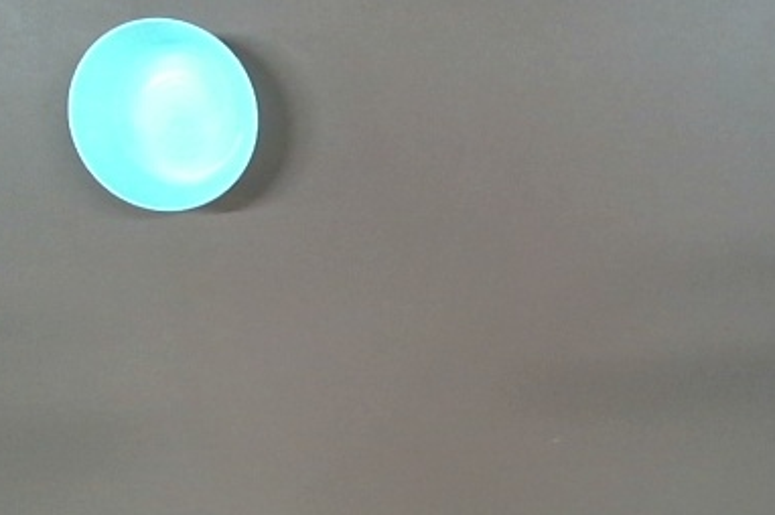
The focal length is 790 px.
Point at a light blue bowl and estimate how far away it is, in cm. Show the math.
Position in the image: (161, 94)
Edges: (162, 19), (162, 209)
Apparent size = 209 - 19 = 190 px
Actual size: about 12.1 cm
Depth = focal length * actual size / apparent size = 790 * 12.1 / 190 = 50.3 cm
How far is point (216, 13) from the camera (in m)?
0.519
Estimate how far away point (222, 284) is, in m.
0.561
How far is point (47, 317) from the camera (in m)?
0.567
